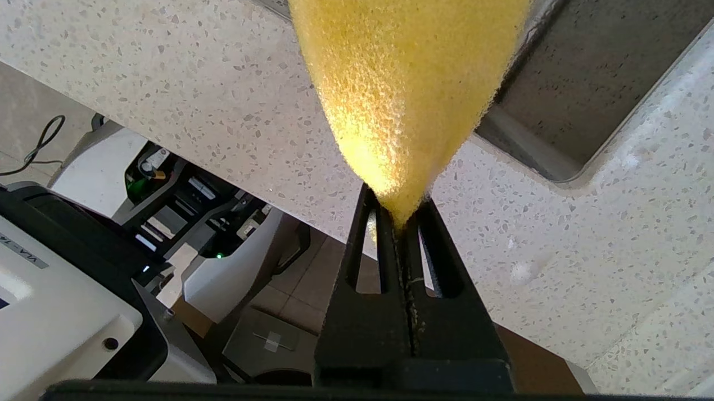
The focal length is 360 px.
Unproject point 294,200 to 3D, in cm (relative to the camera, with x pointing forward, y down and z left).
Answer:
(23.6, 0.0, 4.1)

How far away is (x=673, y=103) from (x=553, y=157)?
0.072 m

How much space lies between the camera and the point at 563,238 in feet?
0.761

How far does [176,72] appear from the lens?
20.9 cm

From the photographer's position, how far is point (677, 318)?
0.233 metres

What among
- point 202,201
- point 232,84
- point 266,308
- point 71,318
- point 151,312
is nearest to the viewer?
point 232,84

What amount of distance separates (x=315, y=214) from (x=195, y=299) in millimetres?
928

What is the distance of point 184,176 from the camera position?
859mm

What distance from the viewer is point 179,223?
2.759 ft

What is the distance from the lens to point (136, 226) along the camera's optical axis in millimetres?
769

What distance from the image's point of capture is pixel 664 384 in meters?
0.223

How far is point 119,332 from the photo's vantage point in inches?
11.95

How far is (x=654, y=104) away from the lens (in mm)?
205

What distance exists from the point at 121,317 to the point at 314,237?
2.697 ft

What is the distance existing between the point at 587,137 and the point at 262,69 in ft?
0.699

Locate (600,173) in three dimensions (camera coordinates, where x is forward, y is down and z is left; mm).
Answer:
(216, -16, -147)

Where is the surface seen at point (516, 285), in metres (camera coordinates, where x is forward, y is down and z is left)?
(0.248, 0.058, -0.110)

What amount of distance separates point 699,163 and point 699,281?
8.2 centimetres

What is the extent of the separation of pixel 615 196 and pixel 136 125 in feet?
0.979

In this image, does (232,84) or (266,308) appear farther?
(266,308)

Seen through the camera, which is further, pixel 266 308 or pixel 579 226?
pixel 266 308

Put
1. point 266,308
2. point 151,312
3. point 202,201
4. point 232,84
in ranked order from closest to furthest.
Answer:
1. point 232,84
2. point 151,312
3. point 202,201
4. point 266,308

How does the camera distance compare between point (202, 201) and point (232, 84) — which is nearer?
point (232, 84)
